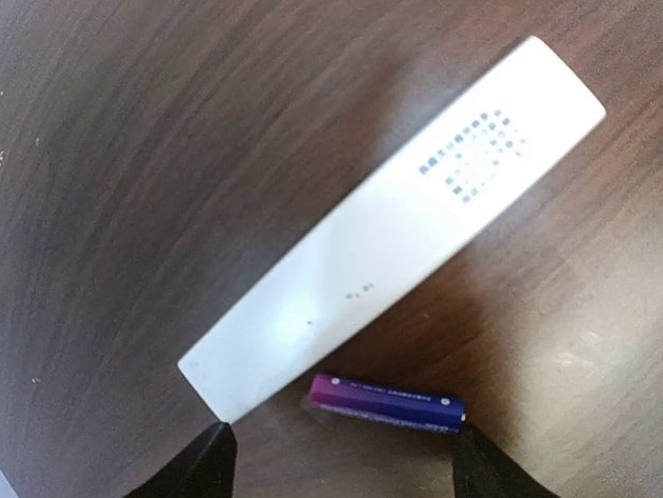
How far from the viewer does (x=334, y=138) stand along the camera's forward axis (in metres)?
0.095

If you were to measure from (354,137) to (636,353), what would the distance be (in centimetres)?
10.4

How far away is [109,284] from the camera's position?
0.125 m

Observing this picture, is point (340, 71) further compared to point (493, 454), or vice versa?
point (340, 71)

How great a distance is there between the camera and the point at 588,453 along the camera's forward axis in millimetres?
79

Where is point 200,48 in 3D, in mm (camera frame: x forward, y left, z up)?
(105, 46, 70)

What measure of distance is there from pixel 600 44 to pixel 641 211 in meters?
0.049

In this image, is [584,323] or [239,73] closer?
[584,323]

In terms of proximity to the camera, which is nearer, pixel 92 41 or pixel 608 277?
pixel 608 277

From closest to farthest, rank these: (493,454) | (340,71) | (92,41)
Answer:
(493,454), (340,71), (92,41)

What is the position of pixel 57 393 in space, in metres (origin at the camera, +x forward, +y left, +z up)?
(0.151, 0.160, -0.081)

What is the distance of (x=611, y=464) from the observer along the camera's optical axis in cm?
7.7

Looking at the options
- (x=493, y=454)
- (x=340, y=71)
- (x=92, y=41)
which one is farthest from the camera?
(x=92, y=41)

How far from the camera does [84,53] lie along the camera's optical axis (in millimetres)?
124

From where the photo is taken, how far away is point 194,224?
0.110 meters

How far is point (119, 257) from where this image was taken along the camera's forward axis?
0.400 feet

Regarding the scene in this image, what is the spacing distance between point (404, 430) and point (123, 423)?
0.129m

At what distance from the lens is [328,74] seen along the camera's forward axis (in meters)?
0.093

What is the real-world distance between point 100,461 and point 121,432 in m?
0.045

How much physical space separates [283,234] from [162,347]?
0.067 m

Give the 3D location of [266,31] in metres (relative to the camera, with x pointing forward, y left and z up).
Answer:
(0.098, 0.021, 0.069)

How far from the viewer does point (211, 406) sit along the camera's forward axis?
11.3 cm
